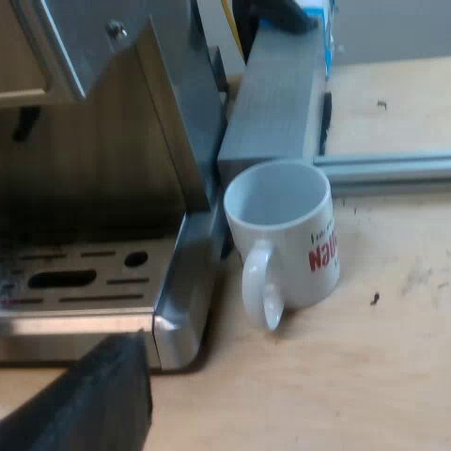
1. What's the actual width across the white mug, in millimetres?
74
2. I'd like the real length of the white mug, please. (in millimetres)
119
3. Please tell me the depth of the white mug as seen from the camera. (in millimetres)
472
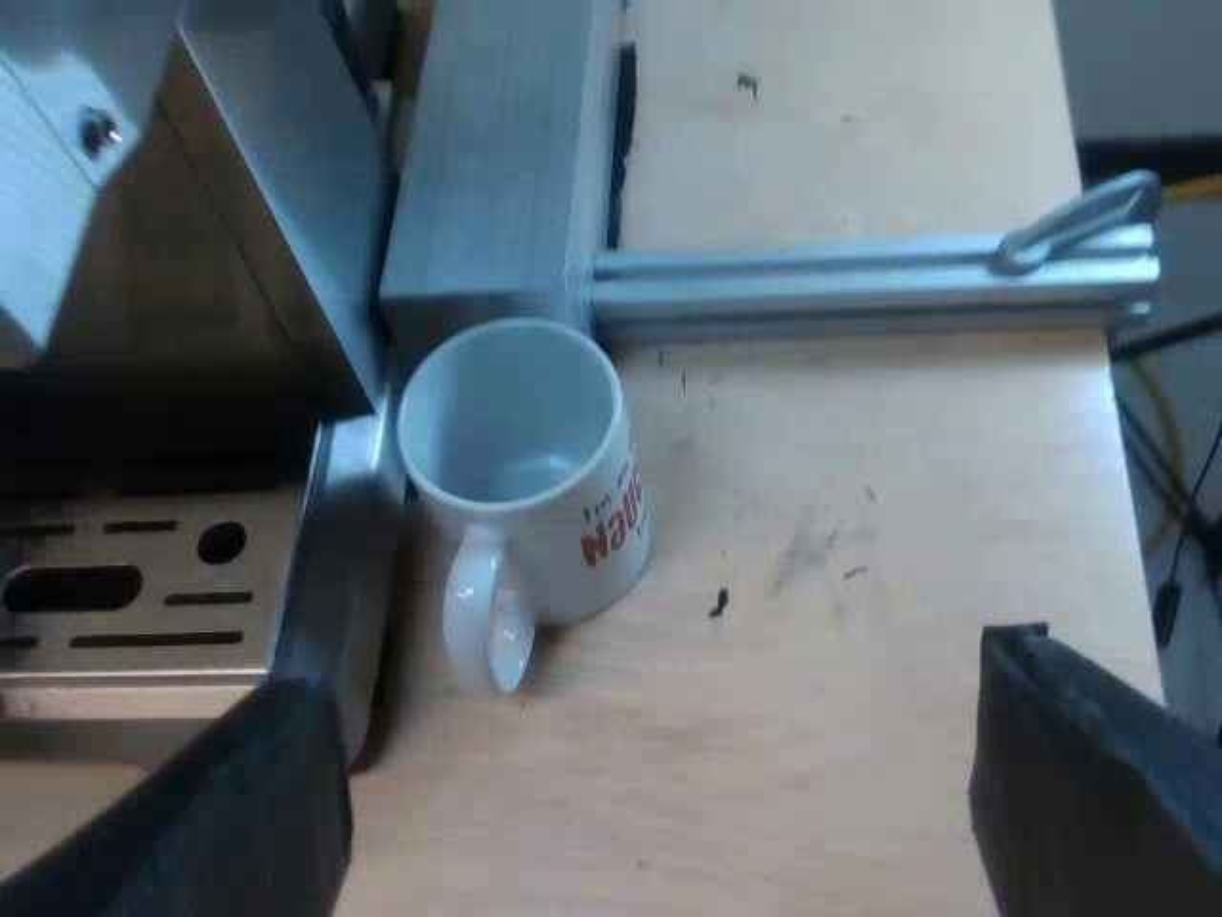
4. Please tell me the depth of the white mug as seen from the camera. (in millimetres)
460
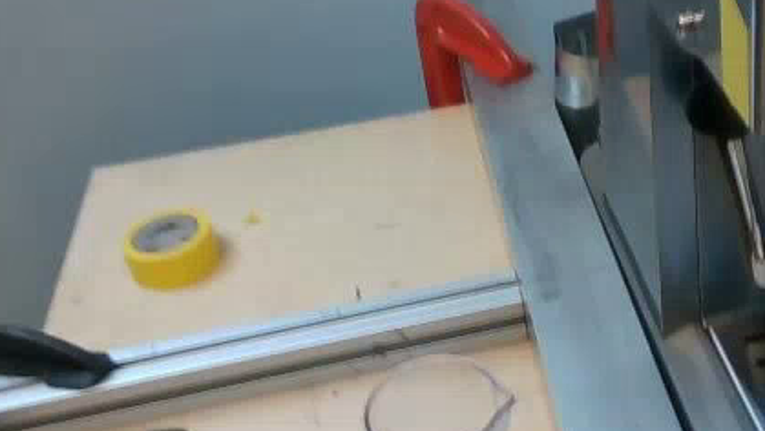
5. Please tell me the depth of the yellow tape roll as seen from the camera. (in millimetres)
687
